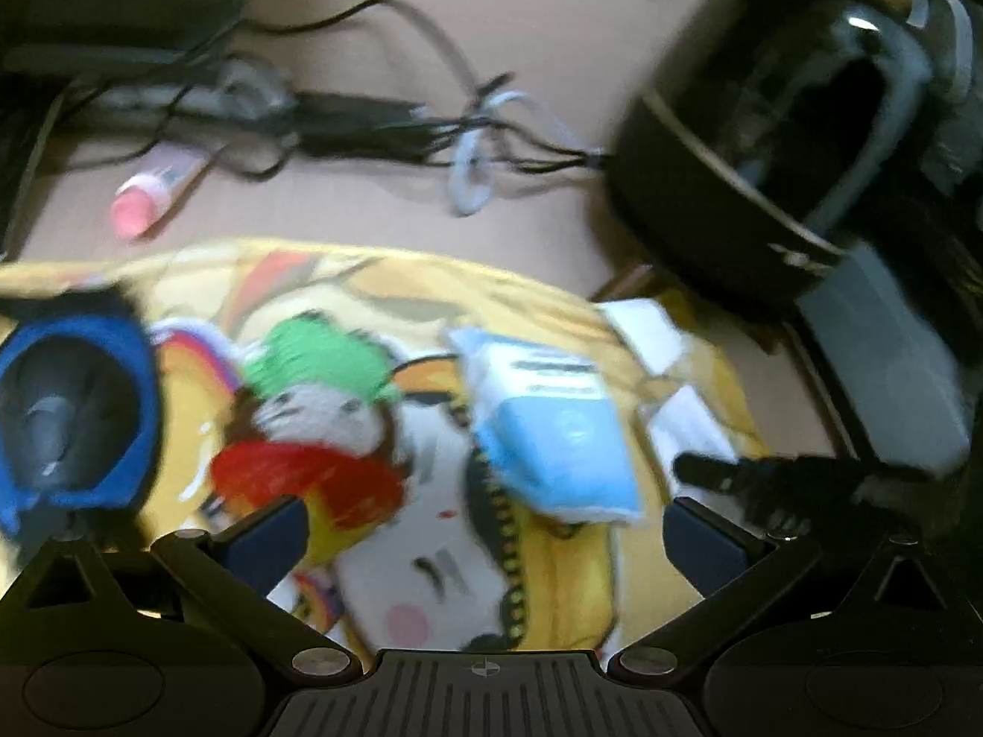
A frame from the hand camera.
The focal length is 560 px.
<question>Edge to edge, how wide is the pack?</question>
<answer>74 mm</answer>
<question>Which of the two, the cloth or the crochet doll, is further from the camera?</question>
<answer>the cloth</answer>
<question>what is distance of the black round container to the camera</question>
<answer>299 mm</answer>
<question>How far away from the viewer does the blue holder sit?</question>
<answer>180 mm</answer>
